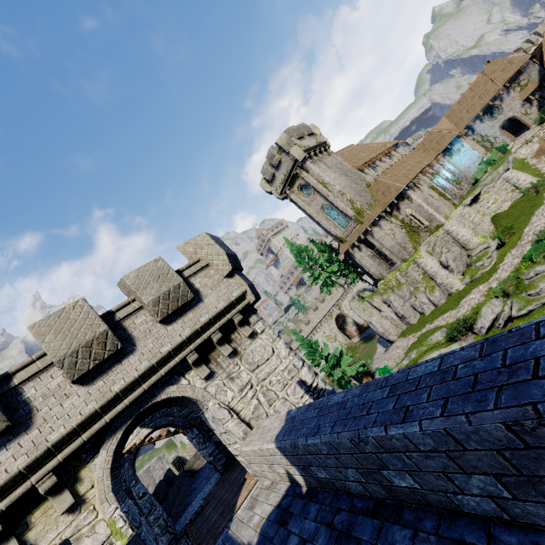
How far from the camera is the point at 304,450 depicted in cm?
437

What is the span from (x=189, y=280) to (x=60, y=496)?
6145 millimetres

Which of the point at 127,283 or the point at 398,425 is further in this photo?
the point at 127,283

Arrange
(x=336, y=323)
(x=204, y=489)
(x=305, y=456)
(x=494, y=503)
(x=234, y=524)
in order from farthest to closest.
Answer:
1. (x=336, y=323)
2. (x=204, y=489)
3. (x=234, y=524)
4. (x=305, y=456)
5. (x=494, y=503)

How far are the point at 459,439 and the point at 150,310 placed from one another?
7.96 metres

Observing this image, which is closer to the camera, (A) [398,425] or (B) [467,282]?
(A) [398,425]

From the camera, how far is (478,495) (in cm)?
233

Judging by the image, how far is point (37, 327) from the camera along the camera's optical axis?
6.88 m

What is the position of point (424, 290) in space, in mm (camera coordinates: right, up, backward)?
(16211, -1953, -29062)

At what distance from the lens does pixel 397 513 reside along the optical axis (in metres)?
3.25

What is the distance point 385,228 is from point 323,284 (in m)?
11.6

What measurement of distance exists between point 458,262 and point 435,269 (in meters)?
2.05

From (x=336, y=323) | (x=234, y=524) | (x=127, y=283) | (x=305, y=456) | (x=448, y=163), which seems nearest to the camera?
(x=305, y=456)

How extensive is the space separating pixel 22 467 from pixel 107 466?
64.7 inches

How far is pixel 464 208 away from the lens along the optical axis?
29969 millimetres

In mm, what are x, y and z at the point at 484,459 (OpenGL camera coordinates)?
(1614, -1425, -2078)

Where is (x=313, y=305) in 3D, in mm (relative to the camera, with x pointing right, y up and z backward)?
(8644, -6862, -57031)

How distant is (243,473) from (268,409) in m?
4.83

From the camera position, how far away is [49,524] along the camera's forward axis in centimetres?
587

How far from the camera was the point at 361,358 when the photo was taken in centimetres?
4591

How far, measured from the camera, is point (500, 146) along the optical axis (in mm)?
34531

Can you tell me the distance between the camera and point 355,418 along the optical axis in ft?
11.2
